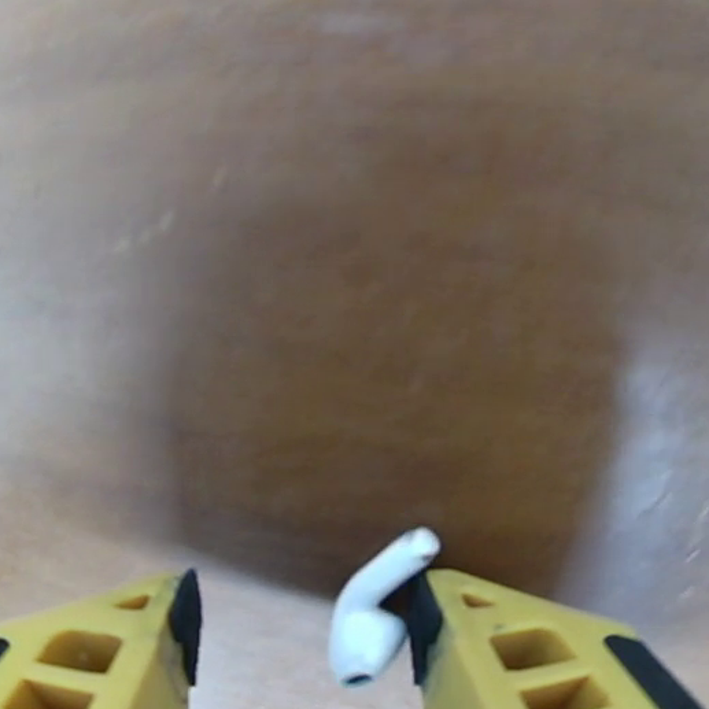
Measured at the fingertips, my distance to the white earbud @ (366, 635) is 0.011 metres.
